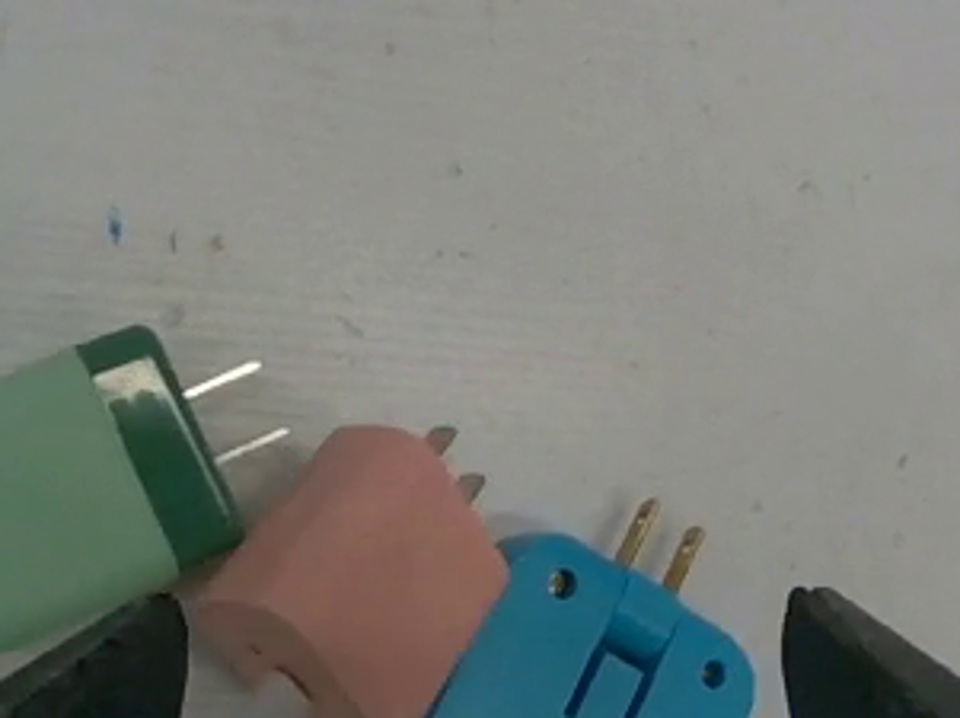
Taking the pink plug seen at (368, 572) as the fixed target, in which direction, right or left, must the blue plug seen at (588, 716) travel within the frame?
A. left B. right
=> A. left
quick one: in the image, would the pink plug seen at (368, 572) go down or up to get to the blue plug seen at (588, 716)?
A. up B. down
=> B. down
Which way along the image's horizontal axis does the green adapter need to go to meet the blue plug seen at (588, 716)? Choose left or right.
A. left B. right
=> B. right
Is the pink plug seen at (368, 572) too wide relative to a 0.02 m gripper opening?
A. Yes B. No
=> A. Yes
